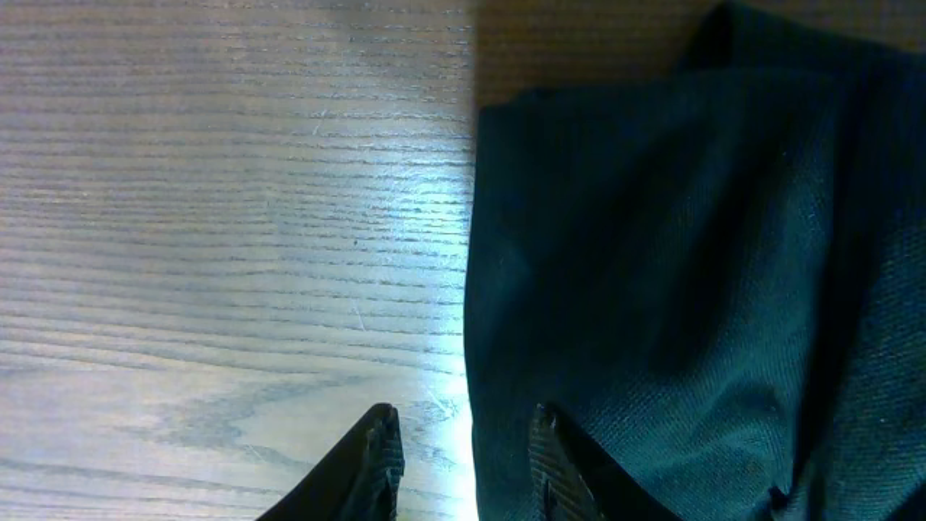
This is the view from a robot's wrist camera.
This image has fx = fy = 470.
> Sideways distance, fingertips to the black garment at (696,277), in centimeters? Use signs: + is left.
-5.2
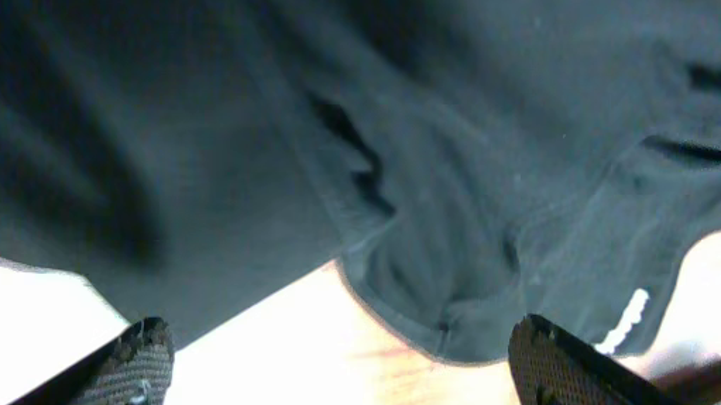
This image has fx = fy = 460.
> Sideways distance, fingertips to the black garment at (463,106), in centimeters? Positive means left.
-4.1
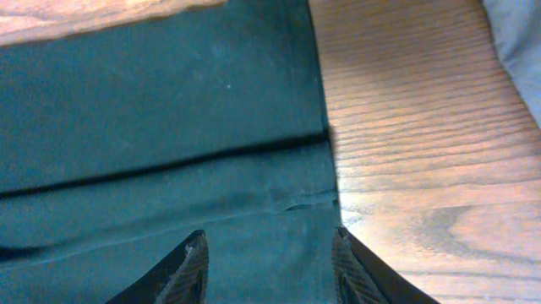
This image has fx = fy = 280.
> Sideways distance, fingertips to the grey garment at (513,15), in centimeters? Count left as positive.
-15.0
